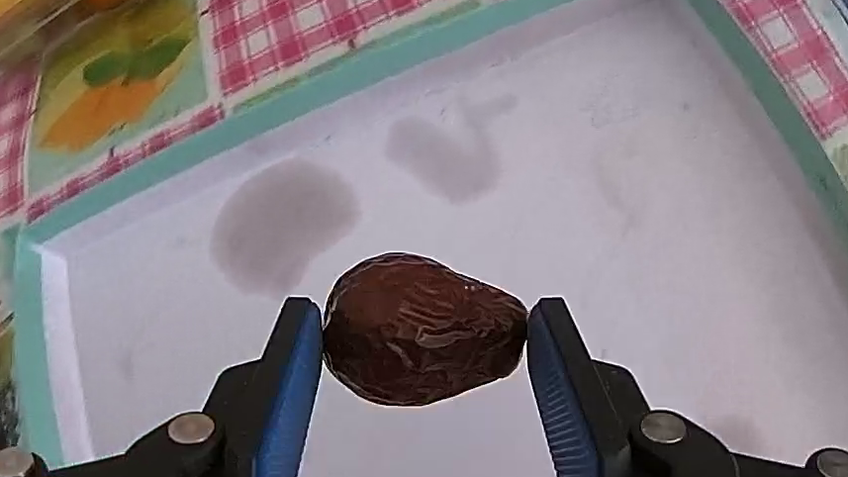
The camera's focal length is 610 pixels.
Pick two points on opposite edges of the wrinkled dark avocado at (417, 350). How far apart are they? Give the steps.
True size: about 3.0 cm
Edges: (406, 407), (437, 261)
Size in the image = sqrt((437 - 406)^2 + (407 - 261)^2) = 149 px
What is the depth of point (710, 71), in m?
0.212
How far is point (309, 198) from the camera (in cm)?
22.8
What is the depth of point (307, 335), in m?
0.104
